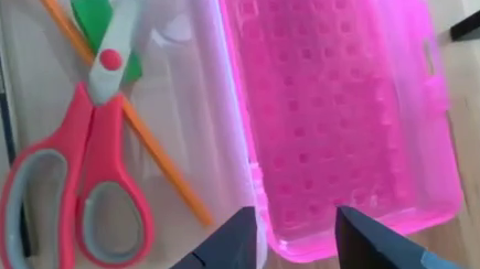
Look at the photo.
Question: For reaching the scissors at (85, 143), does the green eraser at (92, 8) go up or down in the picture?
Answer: down

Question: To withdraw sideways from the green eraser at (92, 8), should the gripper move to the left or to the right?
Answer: right

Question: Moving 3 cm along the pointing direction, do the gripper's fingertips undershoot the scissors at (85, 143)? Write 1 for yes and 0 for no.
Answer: 1

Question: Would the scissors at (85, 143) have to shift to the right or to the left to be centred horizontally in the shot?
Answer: right

